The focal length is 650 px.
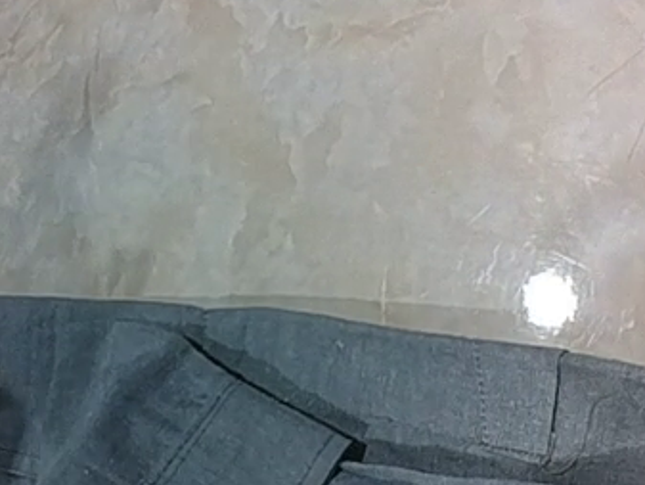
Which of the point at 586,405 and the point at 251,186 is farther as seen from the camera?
the point at 251,186

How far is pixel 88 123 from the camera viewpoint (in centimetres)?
33.4

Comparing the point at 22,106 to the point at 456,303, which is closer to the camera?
the point at 456,303

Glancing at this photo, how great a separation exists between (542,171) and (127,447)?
0.17 m

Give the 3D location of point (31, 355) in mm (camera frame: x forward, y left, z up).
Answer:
(305, 147, -56)

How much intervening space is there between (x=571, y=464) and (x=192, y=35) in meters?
0.26

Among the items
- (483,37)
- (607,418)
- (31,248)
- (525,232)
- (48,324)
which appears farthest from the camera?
(31,248)

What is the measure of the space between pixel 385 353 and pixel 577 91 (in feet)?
0.38

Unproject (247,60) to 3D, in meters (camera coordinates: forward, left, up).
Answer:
(0.291, 0.033, 0.083)

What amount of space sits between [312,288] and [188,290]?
2.41 inches

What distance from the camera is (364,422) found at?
21.9cm

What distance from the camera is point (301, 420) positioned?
0.22 m

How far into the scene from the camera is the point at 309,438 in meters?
0.21

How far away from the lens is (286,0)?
0.946 ft

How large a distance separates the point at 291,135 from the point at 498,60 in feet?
0.29

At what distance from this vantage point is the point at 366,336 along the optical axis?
0.728 ft

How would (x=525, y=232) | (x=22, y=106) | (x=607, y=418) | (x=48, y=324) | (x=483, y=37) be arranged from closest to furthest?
(x=607, y=418), (x=525, y=232), (x=483, y=37), (x=48, y=324), (x=22, y=106)

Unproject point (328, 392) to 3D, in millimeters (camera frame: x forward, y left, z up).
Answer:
(227, -2, -53)

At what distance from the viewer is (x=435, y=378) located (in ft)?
0.68

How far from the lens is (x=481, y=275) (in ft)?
0.73

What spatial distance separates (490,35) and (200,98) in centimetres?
13.6

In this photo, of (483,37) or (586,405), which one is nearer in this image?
(586,405)

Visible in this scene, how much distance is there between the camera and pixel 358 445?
217mm
